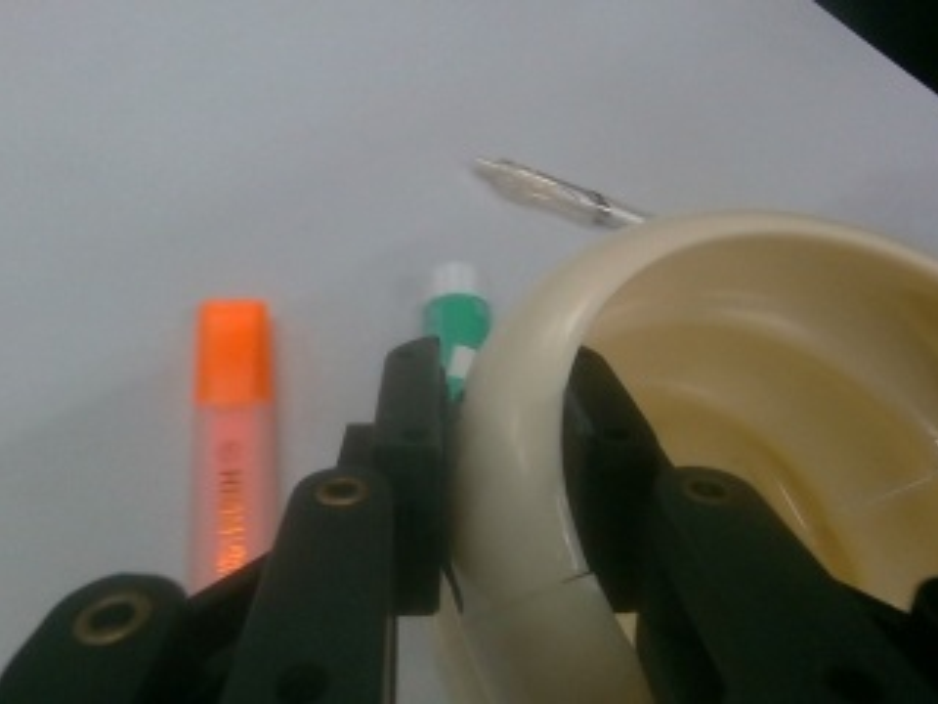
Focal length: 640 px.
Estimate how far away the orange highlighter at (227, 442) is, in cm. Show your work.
True size ≈ 2.3 cm
Edges: (199, 442), (275, 443)
Size in the image = √((275 − 199)² + (443 − 442)²) = 76 px
Distance = focal length × true size ÷ size in the image = 640 × 2.3 ÷ 76 = 19.4 cm
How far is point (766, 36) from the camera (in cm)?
40.9
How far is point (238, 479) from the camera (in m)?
0.189
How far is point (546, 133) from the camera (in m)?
0.317
